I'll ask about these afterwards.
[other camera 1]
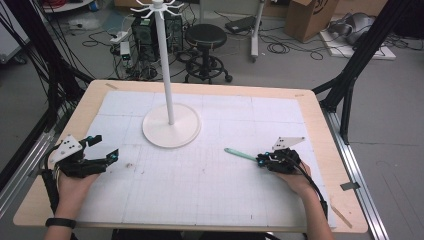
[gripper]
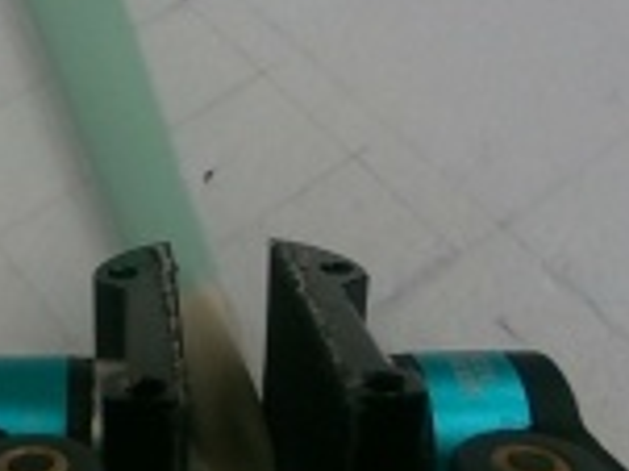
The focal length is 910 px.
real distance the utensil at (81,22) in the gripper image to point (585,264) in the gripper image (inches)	3.1
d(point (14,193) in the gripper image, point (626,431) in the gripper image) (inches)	3.2
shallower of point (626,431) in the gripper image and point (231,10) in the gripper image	point (626,431) in the gripper image
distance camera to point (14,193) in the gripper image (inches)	4.7
